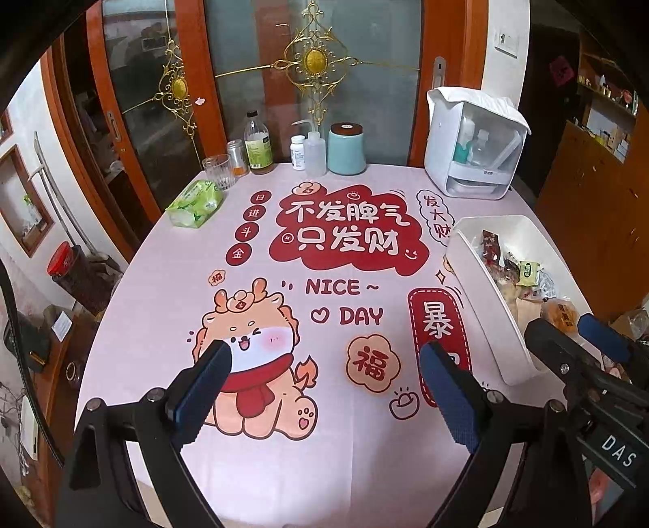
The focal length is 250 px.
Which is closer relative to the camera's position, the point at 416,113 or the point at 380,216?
the point at 380,216

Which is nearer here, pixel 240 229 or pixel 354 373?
pixel 354 373

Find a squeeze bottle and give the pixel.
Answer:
(314, 152)

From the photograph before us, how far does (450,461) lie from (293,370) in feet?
0.883

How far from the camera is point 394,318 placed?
390 mm

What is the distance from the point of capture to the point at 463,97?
0.395 metres

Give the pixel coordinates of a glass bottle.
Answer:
(258, 146)

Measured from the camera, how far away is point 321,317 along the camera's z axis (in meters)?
0.396

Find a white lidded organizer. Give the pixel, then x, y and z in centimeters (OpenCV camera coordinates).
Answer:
[474,150], at (39.5, -32.5, 50.4)

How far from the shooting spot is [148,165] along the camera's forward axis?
2.541ft

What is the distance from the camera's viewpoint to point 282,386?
0.327m

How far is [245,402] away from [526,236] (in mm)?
660

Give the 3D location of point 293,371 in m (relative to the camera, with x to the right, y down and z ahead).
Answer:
(-0.042, 0.138, 0.342)

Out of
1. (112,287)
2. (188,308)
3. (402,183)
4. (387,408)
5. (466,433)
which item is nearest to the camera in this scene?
(466,433)

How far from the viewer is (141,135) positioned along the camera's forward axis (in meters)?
0.663

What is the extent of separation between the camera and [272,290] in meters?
0.431

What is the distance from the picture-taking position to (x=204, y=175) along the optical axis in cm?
71.3

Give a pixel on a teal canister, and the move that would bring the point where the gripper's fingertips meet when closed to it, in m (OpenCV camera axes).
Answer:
(346, 148), offset (0.063, -0.374, 0.474)

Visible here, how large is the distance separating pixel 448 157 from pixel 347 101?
33.6 cm

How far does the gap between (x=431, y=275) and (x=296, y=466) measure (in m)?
0.392

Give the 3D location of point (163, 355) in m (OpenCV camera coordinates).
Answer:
(-0.273, 0.138, 0.350)

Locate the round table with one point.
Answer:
[284,467]

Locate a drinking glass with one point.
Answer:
(216,173)
